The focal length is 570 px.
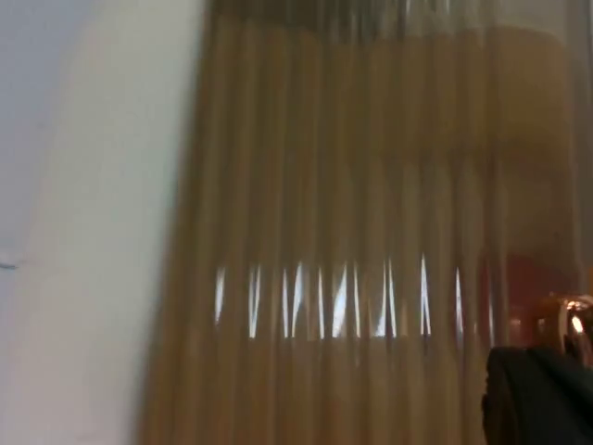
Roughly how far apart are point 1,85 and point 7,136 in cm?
3.8

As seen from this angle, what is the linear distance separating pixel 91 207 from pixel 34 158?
0.069m

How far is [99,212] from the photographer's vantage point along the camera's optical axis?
441mm

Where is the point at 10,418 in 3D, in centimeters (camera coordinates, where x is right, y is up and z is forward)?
(-21.4, -13.7, 42.4)

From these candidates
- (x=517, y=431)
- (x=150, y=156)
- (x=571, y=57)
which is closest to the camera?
(x=517, y=431)

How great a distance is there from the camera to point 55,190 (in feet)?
1.539

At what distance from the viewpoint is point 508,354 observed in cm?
13.5

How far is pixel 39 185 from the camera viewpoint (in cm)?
47.2

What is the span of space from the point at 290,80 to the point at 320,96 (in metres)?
0.027

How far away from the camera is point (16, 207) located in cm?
45.7

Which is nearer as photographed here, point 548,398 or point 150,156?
point 548,398

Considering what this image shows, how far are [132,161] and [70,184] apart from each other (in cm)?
6.1

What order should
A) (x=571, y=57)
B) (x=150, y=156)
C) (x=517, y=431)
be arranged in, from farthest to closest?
(x=150, y=156)
(x=571, y=57)
(x=517, y=431)

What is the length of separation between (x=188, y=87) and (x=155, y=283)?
15.5 cm

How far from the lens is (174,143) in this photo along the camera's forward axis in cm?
42.9

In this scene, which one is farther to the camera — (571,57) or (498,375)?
(571,57)

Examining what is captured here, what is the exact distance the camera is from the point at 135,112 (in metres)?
0.457

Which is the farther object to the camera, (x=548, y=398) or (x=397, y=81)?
(x=397, y=81)

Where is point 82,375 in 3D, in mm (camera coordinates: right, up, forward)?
(-154, -101, 405)

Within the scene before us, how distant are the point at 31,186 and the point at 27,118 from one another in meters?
0.055

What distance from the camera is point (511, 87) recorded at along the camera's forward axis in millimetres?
366

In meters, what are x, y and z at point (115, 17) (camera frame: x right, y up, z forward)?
(-0.157, 0.183, 0.487)

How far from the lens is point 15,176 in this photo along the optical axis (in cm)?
45.2
